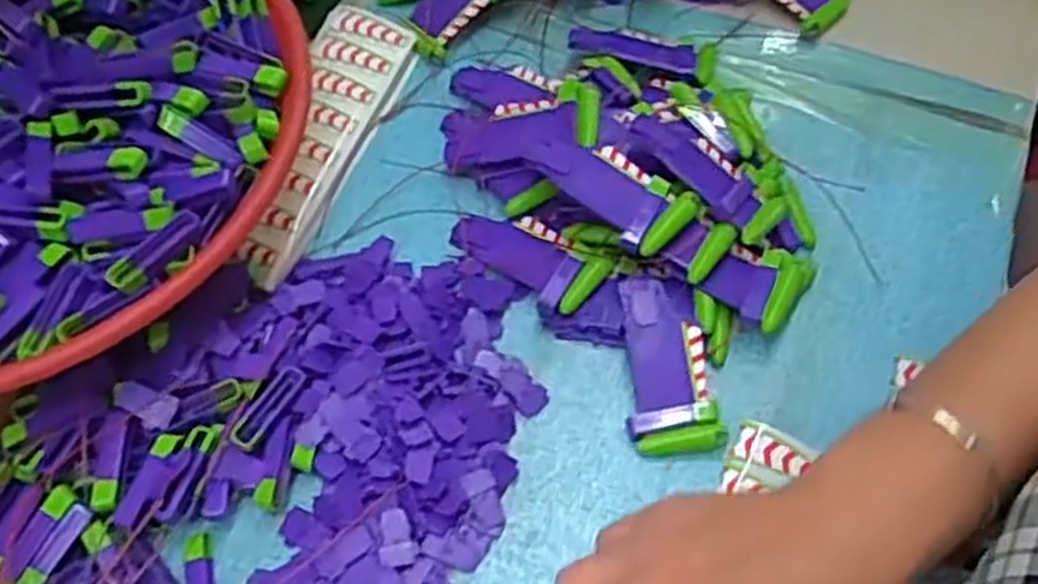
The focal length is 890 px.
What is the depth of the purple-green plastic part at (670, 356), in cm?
45.0
